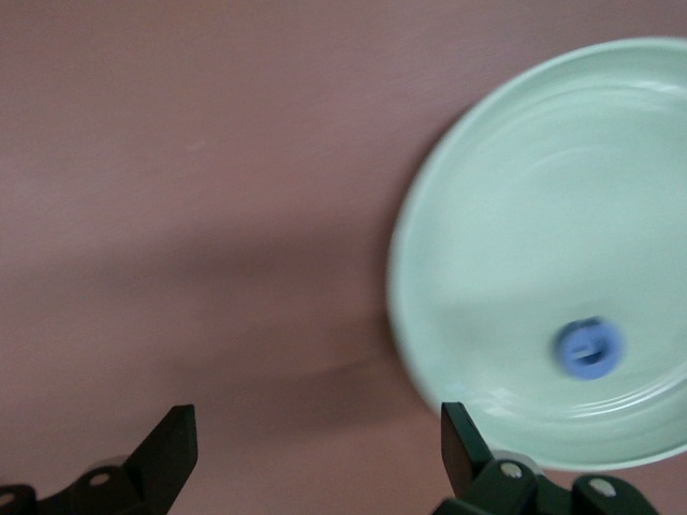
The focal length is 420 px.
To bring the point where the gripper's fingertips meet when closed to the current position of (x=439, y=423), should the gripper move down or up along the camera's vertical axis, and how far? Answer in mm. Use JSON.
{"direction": "down", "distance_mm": 31}

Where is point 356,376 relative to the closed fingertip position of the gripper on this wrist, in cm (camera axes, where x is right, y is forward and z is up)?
(1.7, 5.9, -0.3)

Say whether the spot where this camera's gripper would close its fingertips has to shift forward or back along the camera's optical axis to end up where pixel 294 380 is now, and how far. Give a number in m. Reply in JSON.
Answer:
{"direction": "forward", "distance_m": 0.060}

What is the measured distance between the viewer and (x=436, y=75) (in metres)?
0.192

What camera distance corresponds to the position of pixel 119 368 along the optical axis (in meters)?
0.223

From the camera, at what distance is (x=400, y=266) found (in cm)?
18.8

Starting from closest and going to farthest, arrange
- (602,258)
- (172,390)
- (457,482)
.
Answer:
(457,482)
(602,258)
(172,390)

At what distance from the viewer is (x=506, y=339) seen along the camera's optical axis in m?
0.213

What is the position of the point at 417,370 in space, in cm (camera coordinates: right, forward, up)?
(3.4, 19.7, -5.3)

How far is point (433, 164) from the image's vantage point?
17.8 cm

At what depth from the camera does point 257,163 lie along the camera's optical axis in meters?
0.200

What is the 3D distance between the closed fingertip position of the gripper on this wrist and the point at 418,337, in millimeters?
61

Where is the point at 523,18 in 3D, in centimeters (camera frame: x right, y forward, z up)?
(8.1, 18.7, 10.9)

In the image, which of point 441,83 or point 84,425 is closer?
point 441,83

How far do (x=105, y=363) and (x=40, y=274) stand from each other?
0.057 metres

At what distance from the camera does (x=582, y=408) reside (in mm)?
217

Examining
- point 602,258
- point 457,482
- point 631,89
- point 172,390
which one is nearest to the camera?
point 457,482

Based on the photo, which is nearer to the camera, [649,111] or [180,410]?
[180,410]

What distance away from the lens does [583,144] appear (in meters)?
0.193

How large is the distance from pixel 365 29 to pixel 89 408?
244 millimetres

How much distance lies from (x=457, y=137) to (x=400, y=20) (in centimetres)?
6.2

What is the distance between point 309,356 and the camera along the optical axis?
22.1 cm

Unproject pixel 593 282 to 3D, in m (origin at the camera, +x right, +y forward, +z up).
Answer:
(0.124, 0.207, -0.012)

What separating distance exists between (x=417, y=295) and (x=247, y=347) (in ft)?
0.306

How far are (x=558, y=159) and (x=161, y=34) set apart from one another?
19.3 cm

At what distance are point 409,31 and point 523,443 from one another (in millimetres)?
209

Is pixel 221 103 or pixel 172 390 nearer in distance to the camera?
pixel 221 103
